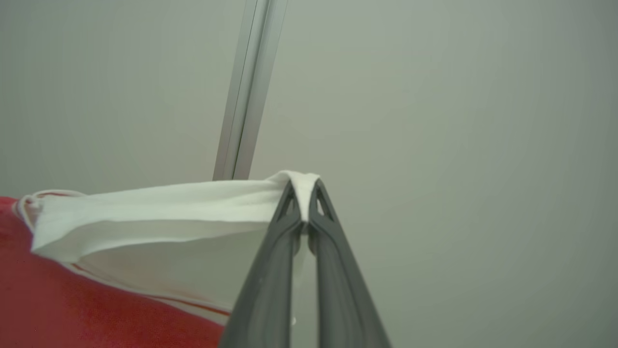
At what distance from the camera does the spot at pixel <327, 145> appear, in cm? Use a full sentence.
The camera is separated from the spot at pixel <327, 145> by 46.5 centimetres.
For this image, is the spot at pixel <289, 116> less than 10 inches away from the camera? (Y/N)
N
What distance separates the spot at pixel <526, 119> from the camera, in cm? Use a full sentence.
The depth of the spot at pixel <526, 119> is 44.0 centimetres.
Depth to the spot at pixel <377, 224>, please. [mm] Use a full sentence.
The spot at pixel <377, 224> sits 480 millimetres from the camera.
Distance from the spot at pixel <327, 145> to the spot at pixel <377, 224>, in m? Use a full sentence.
In the real scene, the spot at pixel <377, 224> and the spot at pixel <327, 145> are separated by 0.190 metres, point to point.
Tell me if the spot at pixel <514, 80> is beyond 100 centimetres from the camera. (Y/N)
N
